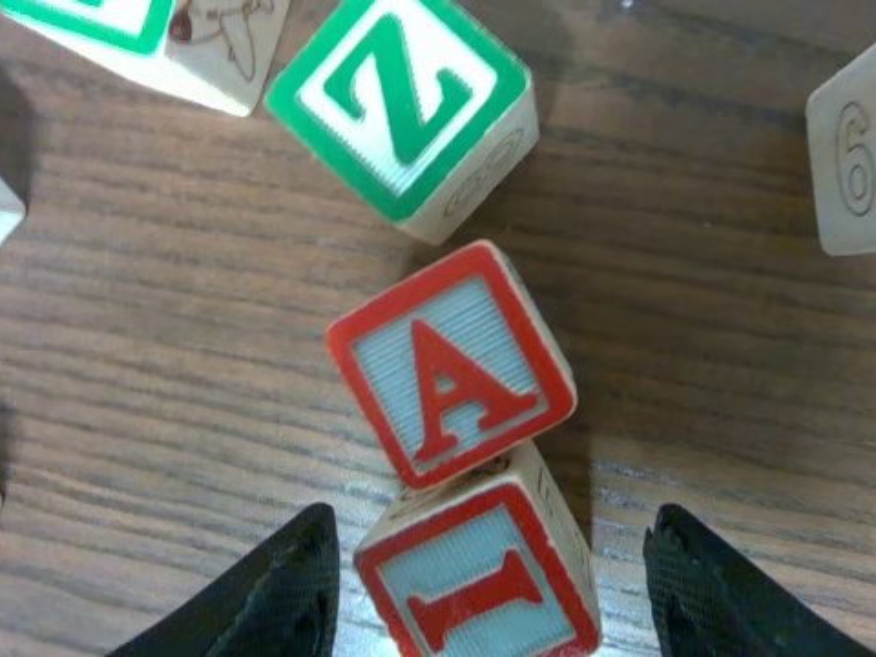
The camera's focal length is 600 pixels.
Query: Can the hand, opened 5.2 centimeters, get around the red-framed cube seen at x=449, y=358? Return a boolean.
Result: true
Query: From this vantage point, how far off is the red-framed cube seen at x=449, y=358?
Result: The camera is 8.7 centimeters from the red-framed cube seen at x=449, y=358.
